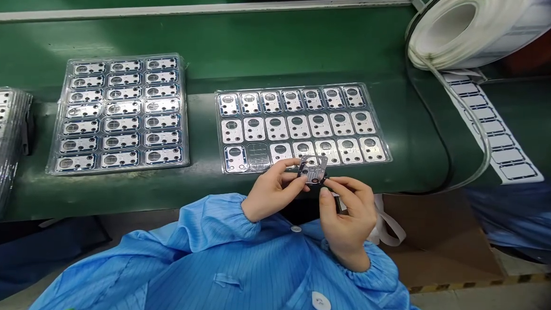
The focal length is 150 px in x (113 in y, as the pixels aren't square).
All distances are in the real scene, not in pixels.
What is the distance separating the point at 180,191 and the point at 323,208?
23.3cm

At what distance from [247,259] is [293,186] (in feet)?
0.45

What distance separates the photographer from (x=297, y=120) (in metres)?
0.32

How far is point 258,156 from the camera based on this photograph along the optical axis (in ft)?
0.94

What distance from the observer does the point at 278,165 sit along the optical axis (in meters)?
0.23

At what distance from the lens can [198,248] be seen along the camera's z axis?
0.18 metres

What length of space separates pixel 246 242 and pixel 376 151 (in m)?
0.32

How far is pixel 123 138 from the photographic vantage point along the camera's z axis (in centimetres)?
22.7

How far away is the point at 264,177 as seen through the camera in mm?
222

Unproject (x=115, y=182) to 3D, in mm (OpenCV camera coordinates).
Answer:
(-286, 65, 220)

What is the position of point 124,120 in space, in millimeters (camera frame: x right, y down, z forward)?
(-281, -86, 236)

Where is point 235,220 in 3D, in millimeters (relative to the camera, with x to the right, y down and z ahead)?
(-53, 116, 193)

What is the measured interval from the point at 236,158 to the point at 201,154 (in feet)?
0.23

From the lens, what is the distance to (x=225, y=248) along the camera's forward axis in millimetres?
193

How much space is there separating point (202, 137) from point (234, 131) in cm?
6.5

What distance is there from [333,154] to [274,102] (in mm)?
182

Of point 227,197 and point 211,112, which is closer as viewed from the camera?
point 227,197

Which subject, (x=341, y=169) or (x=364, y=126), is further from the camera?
(x=364, y=126)

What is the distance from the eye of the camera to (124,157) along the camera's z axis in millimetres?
221

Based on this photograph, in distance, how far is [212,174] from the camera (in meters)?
0.26

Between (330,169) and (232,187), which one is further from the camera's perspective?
(330,169)
